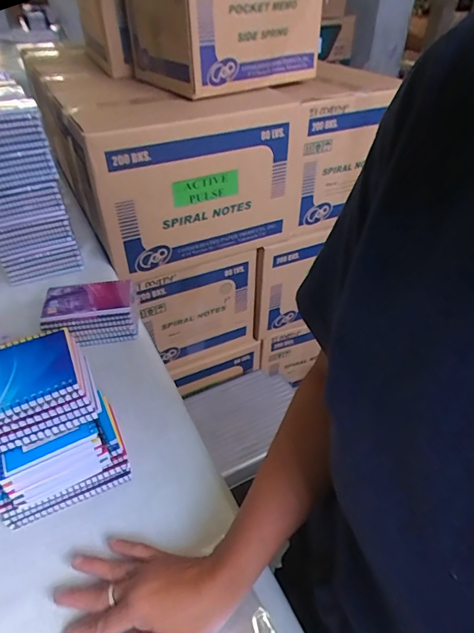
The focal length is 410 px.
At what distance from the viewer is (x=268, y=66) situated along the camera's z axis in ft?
2.640

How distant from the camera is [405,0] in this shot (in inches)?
83.35

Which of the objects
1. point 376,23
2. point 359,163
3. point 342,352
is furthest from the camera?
point 376,23

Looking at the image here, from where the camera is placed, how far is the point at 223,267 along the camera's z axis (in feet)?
3.074

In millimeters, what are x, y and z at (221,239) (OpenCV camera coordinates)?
(-33, -164, 872)

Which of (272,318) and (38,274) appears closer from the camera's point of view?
(38,274)

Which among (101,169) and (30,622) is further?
(101,169)

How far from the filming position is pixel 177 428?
53.7cm

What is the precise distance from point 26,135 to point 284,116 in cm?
45.0

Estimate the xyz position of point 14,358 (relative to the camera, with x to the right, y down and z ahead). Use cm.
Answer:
(-20.7, 3.9, 38.4)

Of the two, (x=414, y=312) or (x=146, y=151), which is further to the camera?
(x=146, y=151)

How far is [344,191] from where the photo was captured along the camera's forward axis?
0.985 meters

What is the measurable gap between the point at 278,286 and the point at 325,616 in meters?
0.784

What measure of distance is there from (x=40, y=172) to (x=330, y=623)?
734mm

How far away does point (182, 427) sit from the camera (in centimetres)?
54.0

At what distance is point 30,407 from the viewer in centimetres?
34.9

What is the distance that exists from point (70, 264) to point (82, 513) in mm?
487

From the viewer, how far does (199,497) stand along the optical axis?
0.455m

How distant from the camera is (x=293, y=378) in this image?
1324 mm

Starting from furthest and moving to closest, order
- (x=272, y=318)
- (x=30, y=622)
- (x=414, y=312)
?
(x=272, y=318), (x=30, y=622), (x=414, y=312)

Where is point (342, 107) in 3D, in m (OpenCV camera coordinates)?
(0.212, -0.421, 0.829)

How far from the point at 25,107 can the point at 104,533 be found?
61.8 centimetres

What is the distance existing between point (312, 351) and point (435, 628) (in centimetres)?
109.9
